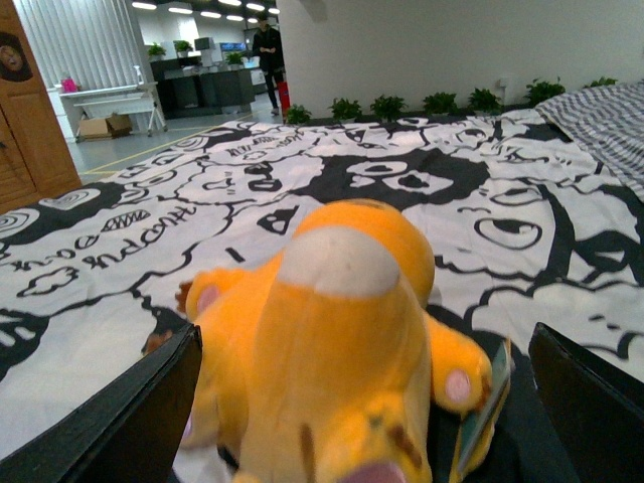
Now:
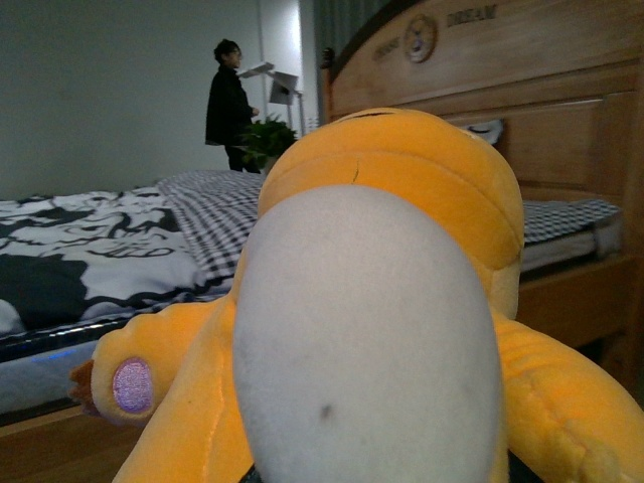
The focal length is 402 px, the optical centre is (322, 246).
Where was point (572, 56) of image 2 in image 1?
out of view
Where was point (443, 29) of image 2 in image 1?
out of view
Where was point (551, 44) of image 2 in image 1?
out of view
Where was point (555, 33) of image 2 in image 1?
out of view
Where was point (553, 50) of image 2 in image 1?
out of view
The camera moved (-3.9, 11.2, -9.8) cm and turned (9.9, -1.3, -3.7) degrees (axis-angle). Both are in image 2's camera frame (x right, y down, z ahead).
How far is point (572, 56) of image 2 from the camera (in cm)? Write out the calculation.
Match in image 1: out of view, so can't triangulate
Estimated depth ≈ 87.4 cm
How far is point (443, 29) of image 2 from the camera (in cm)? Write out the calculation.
Match in image 1: out of view, so can't triangulate
Estimated depth ≈ 111.6 cm
